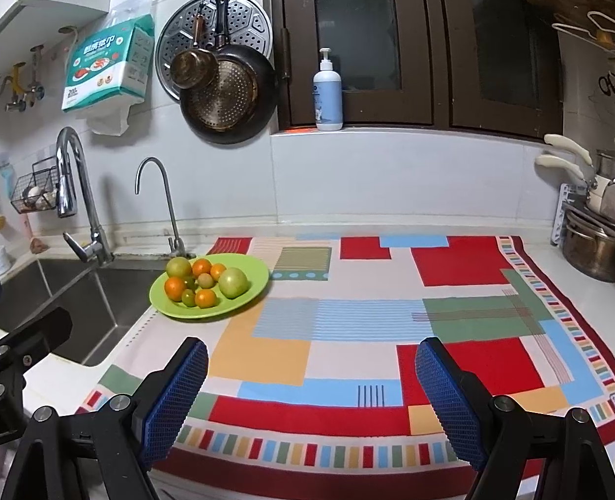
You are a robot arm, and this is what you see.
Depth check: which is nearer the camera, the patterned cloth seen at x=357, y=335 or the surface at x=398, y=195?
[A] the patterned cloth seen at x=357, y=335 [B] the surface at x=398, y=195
A
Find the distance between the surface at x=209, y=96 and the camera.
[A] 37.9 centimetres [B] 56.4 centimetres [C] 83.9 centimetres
B
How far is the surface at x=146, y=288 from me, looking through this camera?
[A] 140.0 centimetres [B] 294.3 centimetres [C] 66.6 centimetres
C
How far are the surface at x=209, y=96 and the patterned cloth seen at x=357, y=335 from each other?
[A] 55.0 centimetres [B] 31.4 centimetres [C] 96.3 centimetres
A
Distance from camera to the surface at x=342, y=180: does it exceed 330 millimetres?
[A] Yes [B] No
A
